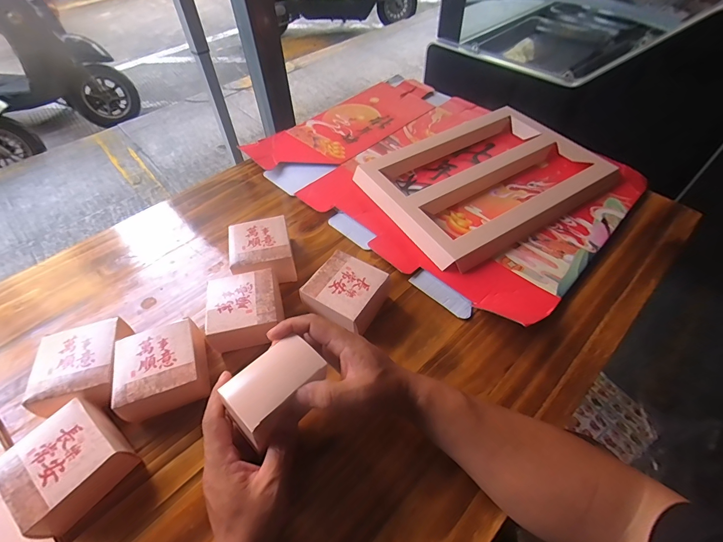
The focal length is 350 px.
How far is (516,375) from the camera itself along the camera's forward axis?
432 mm

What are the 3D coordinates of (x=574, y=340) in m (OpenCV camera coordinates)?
(0.279, 0.091, 0.455)

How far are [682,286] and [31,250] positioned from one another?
2.777m

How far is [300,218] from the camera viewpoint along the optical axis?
0.608 m

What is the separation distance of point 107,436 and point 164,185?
6.384 feet

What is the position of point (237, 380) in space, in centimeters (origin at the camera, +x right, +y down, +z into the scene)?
(-10.9, 9.6, 30.6)

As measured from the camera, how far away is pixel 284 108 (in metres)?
1.107

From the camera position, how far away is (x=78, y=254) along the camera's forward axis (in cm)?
58.1

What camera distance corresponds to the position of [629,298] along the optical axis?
0.494m

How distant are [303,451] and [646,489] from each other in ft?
1.047

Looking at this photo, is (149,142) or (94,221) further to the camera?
(149,142)

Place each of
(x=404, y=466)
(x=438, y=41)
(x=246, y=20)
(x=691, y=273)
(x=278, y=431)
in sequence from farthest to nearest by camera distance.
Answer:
(x=438, y=41)
(x=691, y=273)
(x=246, y=20)
(x=404, y=466)
(x=278, y=431)

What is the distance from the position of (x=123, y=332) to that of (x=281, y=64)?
0.903 m

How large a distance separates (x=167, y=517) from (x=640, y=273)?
687mm

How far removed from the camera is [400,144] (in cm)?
74.5

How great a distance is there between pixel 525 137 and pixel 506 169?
0.133m

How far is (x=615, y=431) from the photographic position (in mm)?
1079

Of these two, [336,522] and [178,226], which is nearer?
[336,522]

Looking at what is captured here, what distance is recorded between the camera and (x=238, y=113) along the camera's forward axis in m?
2.511

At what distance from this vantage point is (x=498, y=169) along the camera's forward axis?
0.677 meters

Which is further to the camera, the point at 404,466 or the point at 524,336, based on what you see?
the point at 524,336

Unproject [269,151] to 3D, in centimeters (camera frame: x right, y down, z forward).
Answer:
(-18.8, -24.4, 71.5)

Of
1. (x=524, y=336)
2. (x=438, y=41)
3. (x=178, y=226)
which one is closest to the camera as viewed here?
(x=524, y=336)
